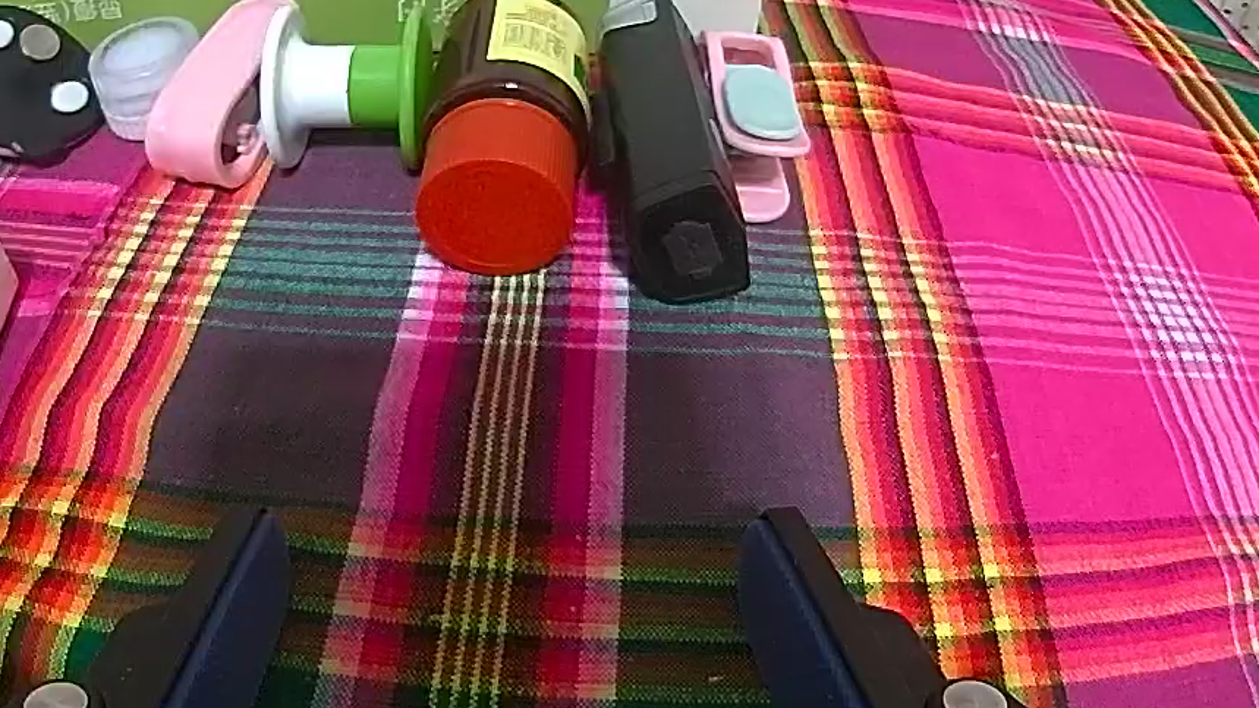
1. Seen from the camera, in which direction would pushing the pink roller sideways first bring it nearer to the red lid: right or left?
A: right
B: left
A
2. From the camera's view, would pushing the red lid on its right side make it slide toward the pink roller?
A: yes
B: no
A
